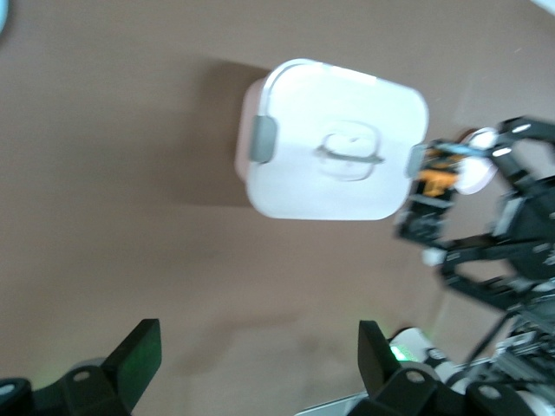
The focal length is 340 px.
Input: Can you tell how far the box at pixel column 334, row 196 is from the camera? Use inches.
Output: Depth: 22.4 in.
Input: Measure the box at pixel column 334, row 196 to the spot at column 399, row 47, straight line. Use inches.
Output: roughly 15.4 in
Input: what's the real distance the spot at column 311, row 200 to the spot at column 213, row 197
Use inches.
Output: It comes to 7.7 in.
Input: From where this photo was taken, how far away is the spot at column 213, row 197? Use inches.
Output: About 25.0 in.
Input: Estimate the camera's range to the spot at column 311, row 200. Use inches.
Output: Somewhere near 21.7 in.
Input: Estimate the depth separation of the spot at column 474, row 185 relative to the spot at column 399, row 47. Use inches.
Output: My estimate is 10.0 in.
Input: i need the depth for the spot at column 29, row 65
Use inches.
Output: Maybe 17.9 in.
Input: Taking depth into account, what's the distance between the spot at column 311, row 30 and the spot at column 218, row 218? Use inches.
Output: Close to 15.4 in.
